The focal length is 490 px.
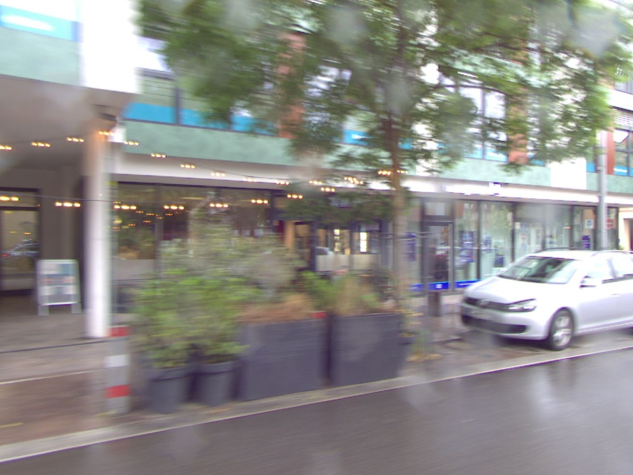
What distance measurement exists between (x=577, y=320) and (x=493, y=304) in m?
1.40

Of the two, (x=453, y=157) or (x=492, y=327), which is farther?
(x=453, y=157)

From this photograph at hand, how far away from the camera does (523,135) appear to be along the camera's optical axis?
8.11 meters

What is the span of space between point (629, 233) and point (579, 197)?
23.1 meters

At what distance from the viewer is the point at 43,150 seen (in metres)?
10.6

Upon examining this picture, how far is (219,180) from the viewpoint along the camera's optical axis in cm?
1130

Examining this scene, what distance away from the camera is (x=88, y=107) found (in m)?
7.05

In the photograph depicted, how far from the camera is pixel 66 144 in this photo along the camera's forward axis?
32.4 ft

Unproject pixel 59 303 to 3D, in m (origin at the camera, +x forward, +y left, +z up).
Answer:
(10.81, 5.64, -1.39)

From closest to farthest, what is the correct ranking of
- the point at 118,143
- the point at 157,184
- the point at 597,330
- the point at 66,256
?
the point at 597,330 → the point at 118,143 → the point at 157,184 → the point at 66,256

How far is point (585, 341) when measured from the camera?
776 cm

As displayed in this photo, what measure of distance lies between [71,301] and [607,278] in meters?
10.9

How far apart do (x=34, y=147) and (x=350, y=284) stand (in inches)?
315

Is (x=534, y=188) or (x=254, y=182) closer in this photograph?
(x=254, y=182)

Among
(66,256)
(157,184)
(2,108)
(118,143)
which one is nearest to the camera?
(2,108)

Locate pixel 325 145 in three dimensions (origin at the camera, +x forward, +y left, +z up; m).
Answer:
(5.87, -0.12, 1.06)

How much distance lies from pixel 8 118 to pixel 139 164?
239cm

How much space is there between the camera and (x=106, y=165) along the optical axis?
928 centimetres

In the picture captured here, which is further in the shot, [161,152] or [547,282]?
[161,152]

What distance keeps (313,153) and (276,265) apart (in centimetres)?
135

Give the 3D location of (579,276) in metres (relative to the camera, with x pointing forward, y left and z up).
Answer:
(7.84, -4.26, -0.60)

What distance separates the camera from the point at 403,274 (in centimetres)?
610

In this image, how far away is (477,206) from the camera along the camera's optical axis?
16767 millimetres
